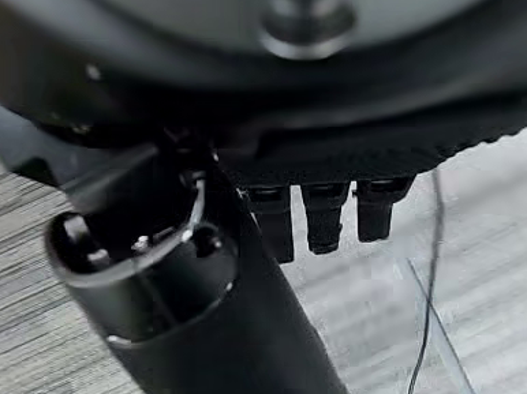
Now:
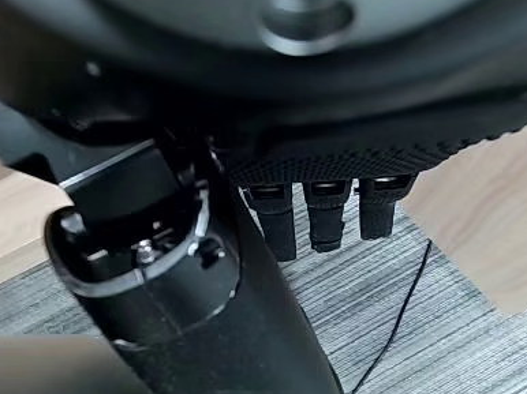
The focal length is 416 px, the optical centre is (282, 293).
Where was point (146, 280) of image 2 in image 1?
moved
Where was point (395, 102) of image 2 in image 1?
on the gripper
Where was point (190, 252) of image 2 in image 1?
moved
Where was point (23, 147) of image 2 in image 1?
on the gripper
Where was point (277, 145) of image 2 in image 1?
on the gripper
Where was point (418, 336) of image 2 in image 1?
hidden
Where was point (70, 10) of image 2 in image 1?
on the gripper
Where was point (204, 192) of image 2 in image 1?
on the gripper
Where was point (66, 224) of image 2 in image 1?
on the gripper
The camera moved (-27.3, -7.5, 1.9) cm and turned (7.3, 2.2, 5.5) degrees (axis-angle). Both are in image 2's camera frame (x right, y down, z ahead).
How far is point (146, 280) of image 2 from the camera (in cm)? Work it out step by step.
Match in image 1: it moved, so can't triangulate
Depth ≈ 5.4 cm
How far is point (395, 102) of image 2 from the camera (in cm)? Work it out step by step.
Match in image 1: it moves with the camera, so can't triangulate
Depth ≈ 5.0 cm
